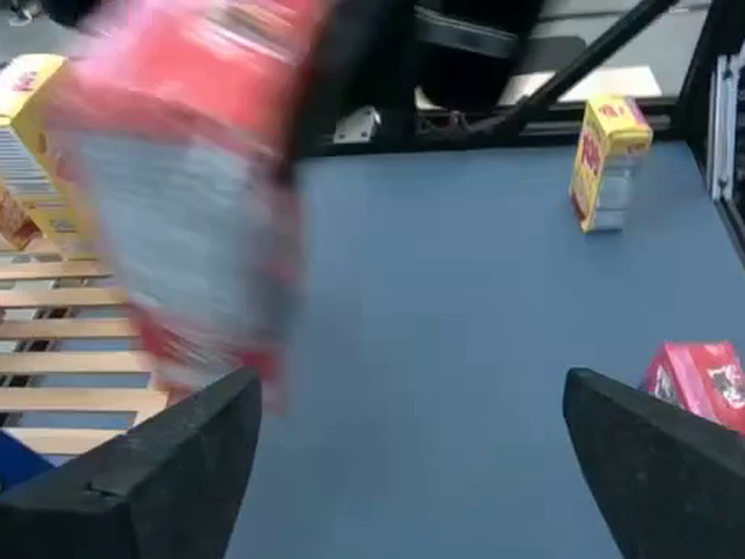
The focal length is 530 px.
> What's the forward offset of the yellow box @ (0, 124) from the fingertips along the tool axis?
About 8.6 in along the axis.
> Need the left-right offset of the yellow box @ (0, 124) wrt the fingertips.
8.7 in to the left to line up with the yellow box @ (0, 124).
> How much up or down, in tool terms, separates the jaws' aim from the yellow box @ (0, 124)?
1.8 in up relative to the gripper axis.
